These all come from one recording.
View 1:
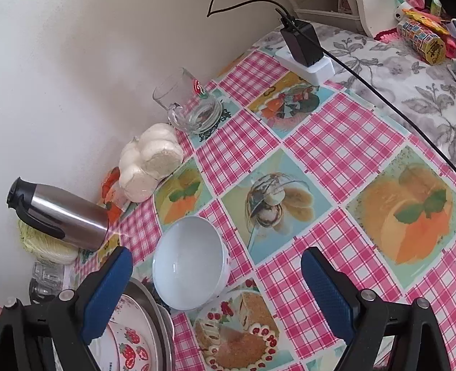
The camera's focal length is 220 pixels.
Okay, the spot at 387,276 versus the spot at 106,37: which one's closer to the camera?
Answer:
the spot at 387,276
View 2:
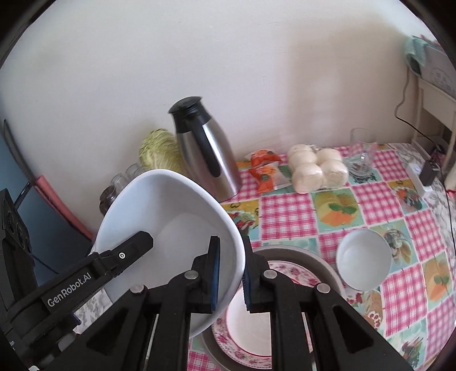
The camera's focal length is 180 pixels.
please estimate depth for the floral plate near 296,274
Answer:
25.1 centimeters
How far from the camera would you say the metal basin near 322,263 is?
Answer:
23.5 centimeters
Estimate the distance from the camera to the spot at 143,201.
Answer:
12.4 centimeters
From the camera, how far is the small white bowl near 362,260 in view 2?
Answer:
23.3 centimeters
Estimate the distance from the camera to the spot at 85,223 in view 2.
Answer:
118.6 centimeters
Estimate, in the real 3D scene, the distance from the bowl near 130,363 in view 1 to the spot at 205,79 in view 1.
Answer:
61.8 centimeters
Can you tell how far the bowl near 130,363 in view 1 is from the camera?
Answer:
18.3 centimeters
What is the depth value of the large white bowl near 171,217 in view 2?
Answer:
13.8 centimeters
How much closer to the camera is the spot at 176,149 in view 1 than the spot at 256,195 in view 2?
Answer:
6.4 centimeters
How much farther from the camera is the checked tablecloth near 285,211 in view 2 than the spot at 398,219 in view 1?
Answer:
21.4 centimeters
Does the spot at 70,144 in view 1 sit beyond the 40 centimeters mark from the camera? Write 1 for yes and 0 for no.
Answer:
1
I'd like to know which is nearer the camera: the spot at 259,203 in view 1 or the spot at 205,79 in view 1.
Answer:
the spot at 259,203 in view 1
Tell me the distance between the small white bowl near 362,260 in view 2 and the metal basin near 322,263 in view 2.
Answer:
9.6 centimeters
